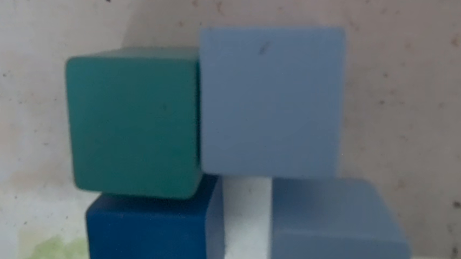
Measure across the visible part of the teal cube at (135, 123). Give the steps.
Actual size ≈ 3.0 cm
Endpoints: (69, 126), (198, 122)
Apparent size = √((198 - 69)² + (126 - 122)²) = 129 px
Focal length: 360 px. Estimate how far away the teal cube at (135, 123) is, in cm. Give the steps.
Distance from the camera = focal length × actual size / apparent size = 360 × 3.0 / 129 = 8.4 cm
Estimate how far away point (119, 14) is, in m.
0.108
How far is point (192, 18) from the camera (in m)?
0.105
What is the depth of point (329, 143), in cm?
7.6
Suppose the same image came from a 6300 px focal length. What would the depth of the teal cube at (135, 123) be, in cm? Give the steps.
Distance from the camera = focal length × actual size / apparent size = 6300 × 3.0 / 129 = 146.5 cm
